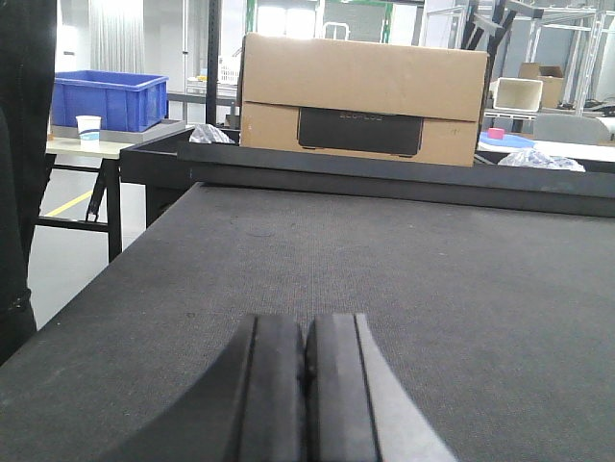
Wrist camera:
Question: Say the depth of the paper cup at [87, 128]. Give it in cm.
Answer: 125.6 cm, roughly.

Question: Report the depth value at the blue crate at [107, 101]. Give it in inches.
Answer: It's about 49.2 in away.

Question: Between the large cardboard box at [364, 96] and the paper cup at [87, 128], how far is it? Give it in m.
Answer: About 0.770 m.

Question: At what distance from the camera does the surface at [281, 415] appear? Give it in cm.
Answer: Around 7.7 cm.

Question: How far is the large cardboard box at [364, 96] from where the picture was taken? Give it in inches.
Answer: 34.9 in from the camera.

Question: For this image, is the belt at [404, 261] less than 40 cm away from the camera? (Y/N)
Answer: N

